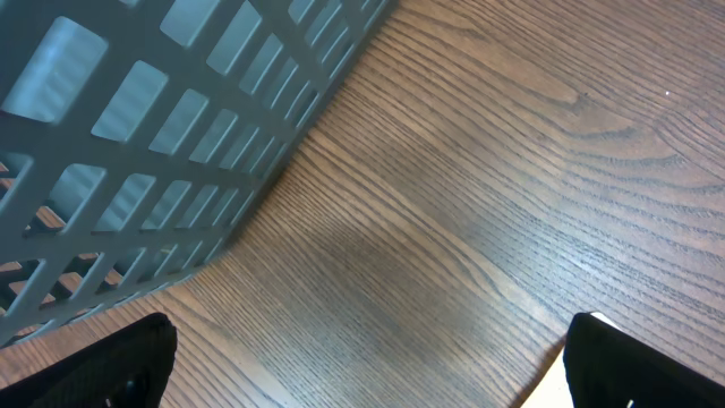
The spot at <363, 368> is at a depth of 252 millimeters.
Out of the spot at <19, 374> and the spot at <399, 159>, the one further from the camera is the spot at <19, 374>.
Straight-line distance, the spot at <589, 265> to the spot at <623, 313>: 34 millimeters.
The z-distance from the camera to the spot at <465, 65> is 258 millimeters.
